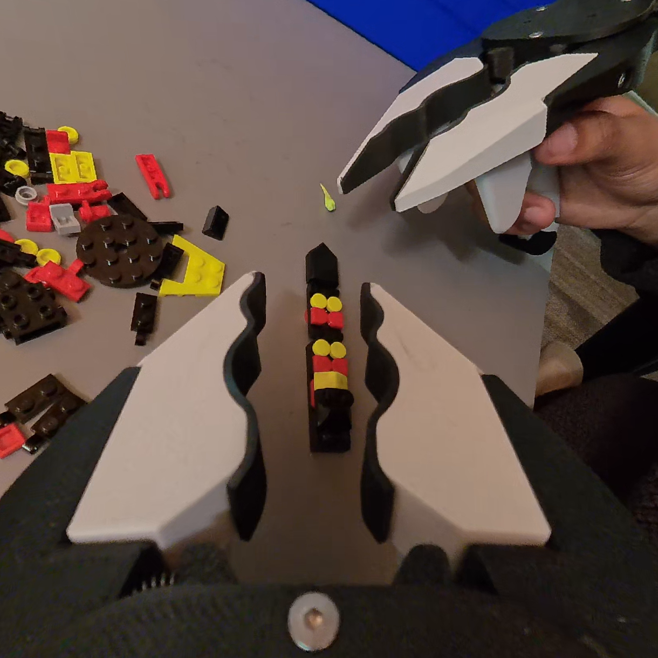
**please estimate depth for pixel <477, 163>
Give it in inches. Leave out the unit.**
6.4

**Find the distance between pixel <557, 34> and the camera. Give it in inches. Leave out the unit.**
7.4

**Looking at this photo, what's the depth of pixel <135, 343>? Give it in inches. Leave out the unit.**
6.5

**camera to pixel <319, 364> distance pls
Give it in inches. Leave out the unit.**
7.5

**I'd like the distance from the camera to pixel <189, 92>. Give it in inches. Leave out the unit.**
9.3

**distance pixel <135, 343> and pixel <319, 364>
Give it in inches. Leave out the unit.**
3.0

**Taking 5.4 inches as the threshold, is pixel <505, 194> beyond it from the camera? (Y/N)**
Y

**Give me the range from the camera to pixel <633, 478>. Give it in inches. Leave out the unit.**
8.2

